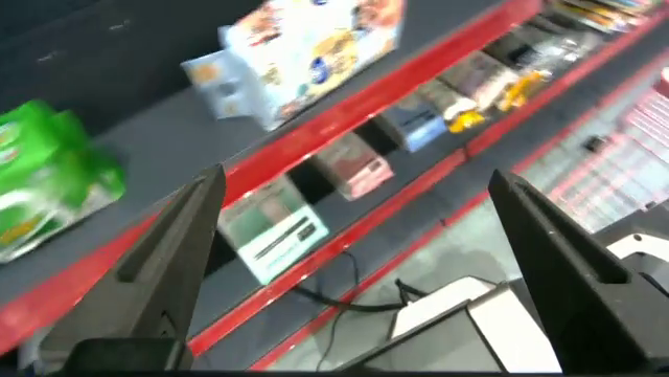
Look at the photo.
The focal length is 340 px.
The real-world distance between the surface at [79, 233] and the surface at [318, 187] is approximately 20.4 inches.
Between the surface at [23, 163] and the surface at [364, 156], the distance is 24.4 inches.
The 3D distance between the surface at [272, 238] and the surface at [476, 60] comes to 26.9 inches.
